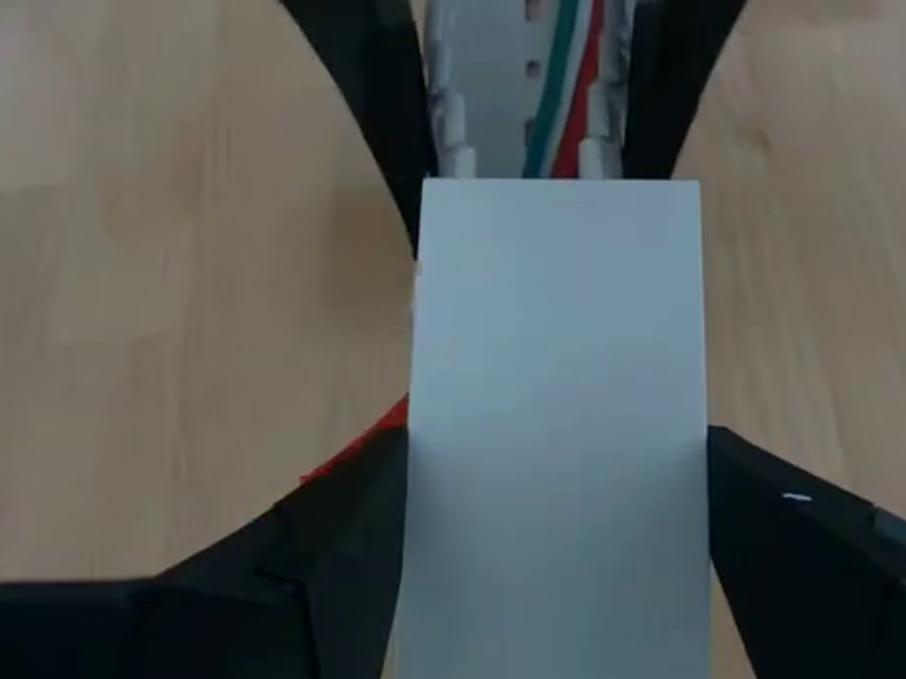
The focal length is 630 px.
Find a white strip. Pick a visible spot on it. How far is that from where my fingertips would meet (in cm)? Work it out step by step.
Where the fingertips would meet: at (549, 455), depth ≈ 10.9 cm
White strip: at (553, 601), depth ≈ 9.2 cm
Forward = object depth − fingertip depth = 9.2 − 10.9 = -1.7 cm
Right of the fingertips ≈ -0.1 cm
Down from the fingertips ≈ 1.9 cm
Total distance = √(forward² + right² + down²) = √((-1.7)² + (-0.1)² + 1.9²) = 2.6 cm
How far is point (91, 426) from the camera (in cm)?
18.0
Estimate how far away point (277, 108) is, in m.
0.21
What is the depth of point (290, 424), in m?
0.17
